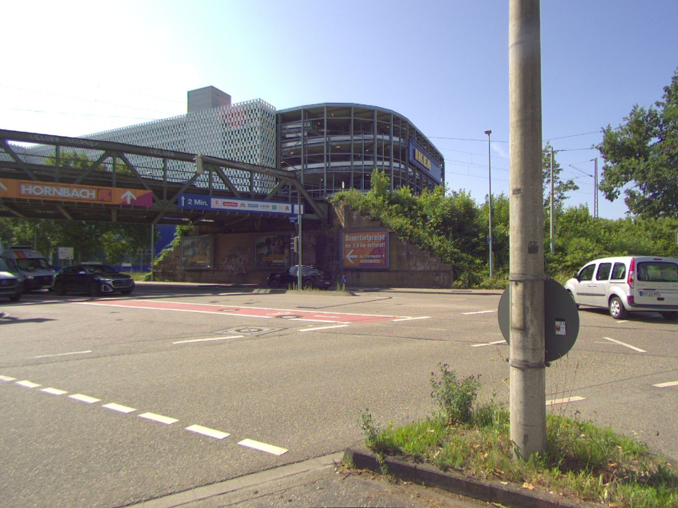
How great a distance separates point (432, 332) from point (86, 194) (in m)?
24.1

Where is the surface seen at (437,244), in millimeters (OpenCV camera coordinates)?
(6965, -677, 29227)

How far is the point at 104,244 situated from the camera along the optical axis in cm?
6029

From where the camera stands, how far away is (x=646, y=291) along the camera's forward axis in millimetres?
11039

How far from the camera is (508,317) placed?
9.09ft

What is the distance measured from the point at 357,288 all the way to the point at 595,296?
54.2ft

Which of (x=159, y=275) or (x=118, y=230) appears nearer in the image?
(x=159, y=275)

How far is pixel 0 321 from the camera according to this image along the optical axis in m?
13.3

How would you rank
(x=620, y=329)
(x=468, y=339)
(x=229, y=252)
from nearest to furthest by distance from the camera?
(x=468, y=339) → (x=620, y=329) → (x=229, y=252)

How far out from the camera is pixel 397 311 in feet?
45.5

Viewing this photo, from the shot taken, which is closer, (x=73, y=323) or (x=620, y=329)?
(x=620, y=329)

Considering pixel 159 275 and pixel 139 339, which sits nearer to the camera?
pixel 139 339

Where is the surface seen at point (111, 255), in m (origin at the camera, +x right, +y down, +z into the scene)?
(-32.10, 0.29, 60.46)

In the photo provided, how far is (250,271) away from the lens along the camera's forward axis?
35741 mm

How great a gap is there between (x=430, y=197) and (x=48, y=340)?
27463 mm

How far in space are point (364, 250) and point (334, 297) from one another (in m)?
10.1

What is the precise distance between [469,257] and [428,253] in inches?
124

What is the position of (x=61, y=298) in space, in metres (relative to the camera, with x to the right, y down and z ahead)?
(-14.68, 2.25, 22.77)

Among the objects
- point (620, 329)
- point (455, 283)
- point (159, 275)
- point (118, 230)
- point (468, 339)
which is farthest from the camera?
point (118, 230)

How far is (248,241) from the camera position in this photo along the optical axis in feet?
118

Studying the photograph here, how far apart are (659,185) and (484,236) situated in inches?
1010

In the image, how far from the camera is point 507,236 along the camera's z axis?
110 inches

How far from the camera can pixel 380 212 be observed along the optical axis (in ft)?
104
